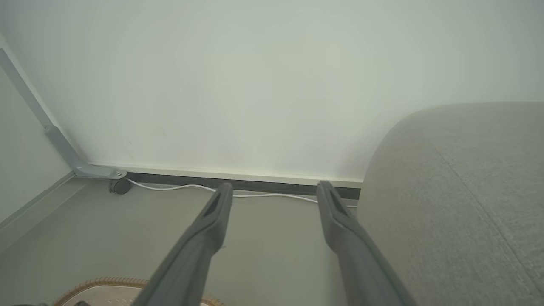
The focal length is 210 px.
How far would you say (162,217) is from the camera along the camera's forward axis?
0.638m

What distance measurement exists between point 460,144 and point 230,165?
1.837 ft

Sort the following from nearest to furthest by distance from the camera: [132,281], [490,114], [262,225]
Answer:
[490,114] < [132,281] < [262,225]

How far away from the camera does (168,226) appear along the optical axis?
1.988ft

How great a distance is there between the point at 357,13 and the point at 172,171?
67.0 cm

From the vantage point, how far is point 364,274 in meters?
0.062

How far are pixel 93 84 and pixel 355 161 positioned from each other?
76.3 centimetres

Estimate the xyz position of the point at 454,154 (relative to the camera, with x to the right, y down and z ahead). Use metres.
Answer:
(0.190, -0.016, 0.213)

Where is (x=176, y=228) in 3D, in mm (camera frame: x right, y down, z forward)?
(-274, 168, 601)

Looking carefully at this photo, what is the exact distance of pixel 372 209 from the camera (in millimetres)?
351

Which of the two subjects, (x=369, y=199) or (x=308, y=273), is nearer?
(x=369, y=199)

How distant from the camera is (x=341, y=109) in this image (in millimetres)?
495

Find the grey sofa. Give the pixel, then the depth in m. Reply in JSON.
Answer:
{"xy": [467, 191], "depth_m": 0.178}

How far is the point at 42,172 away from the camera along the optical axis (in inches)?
25.85

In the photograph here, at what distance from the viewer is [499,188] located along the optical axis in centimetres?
16.2

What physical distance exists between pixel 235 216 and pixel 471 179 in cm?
53.8

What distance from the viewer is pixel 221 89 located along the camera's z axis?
518 mm

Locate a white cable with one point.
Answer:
(178, 187)

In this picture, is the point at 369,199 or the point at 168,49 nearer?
the point at 369,199
